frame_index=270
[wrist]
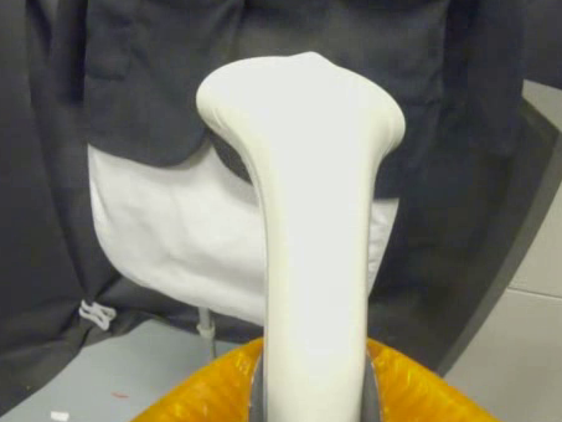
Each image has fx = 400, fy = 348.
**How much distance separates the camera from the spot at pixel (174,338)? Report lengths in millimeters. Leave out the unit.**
1391

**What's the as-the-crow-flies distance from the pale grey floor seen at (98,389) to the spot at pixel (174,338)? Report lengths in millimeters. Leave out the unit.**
382

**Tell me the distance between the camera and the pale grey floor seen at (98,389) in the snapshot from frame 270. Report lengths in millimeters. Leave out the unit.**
1129

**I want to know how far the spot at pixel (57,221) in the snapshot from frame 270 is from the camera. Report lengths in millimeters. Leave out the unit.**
1127

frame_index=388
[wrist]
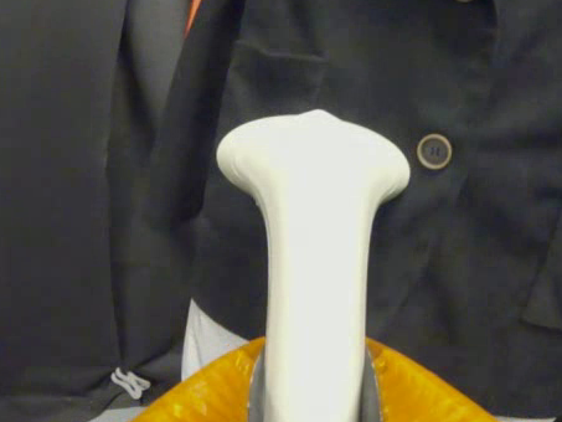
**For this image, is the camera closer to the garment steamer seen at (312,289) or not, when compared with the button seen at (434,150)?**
yes

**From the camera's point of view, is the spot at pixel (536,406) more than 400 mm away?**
no

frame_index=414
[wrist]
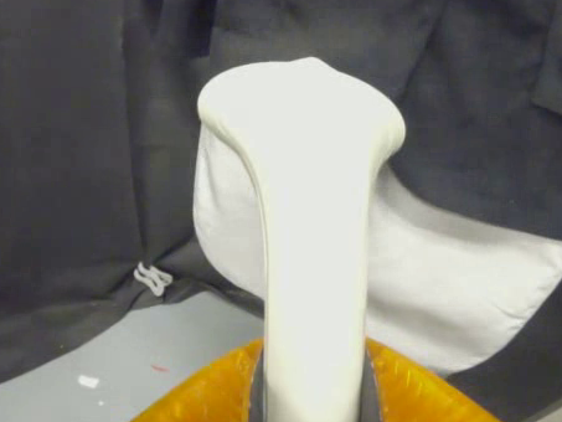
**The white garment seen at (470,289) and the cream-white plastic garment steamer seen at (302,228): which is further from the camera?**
white garment

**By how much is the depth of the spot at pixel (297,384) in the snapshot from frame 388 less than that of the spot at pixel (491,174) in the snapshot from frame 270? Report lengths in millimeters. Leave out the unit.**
230

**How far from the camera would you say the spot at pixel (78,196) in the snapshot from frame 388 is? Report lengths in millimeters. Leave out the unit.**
844

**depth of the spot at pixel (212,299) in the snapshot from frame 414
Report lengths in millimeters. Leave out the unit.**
1448

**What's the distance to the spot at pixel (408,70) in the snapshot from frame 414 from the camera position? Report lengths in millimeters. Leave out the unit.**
233

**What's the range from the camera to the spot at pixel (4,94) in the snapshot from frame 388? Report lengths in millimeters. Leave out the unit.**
592

